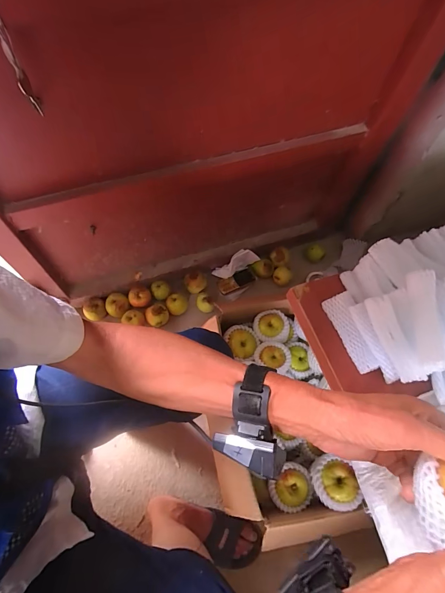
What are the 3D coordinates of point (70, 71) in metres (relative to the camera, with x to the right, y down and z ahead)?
(-0.214, -0.314, 0.433)

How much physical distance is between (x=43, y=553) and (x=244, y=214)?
0.80 metres

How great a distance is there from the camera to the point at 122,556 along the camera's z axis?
368 millimetres

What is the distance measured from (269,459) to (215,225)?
68.3 cm

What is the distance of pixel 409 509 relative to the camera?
391mm

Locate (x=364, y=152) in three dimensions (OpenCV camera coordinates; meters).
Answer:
(0.345, -0.353, 0.794)

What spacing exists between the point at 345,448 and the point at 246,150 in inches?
24.16

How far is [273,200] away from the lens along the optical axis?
86.2cm

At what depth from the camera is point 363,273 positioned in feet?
1.75

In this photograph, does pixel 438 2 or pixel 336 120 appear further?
pixel 336 120

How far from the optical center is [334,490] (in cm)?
53.5

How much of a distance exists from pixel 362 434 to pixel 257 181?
2.094 ft

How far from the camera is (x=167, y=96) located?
1.657ft

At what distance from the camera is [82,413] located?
1.374ft

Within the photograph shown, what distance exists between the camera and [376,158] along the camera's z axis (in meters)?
0.83

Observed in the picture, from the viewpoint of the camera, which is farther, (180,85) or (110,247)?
(110,247)

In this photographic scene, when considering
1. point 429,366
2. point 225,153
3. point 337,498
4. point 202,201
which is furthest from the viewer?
point 202,201

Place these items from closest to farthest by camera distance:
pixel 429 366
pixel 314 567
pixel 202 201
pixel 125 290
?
pixel 314 567 < pixel 429 366 < pixel 202 201 < pixel 125 290

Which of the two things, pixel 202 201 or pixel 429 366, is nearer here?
pixel 429 366

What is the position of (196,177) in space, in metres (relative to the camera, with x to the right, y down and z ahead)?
(-0.058, -0.259, 0.683)

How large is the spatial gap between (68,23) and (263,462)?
525 millimetres

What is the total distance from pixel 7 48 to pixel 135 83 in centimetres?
16.3

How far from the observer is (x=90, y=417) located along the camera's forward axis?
42.5 cm
